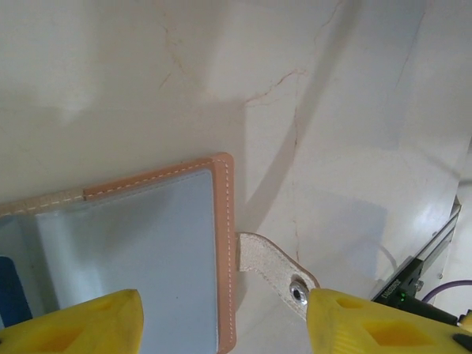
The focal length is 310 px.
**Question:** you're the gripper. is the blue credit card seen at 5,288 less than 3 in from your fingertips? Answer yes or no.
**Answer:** Yes.

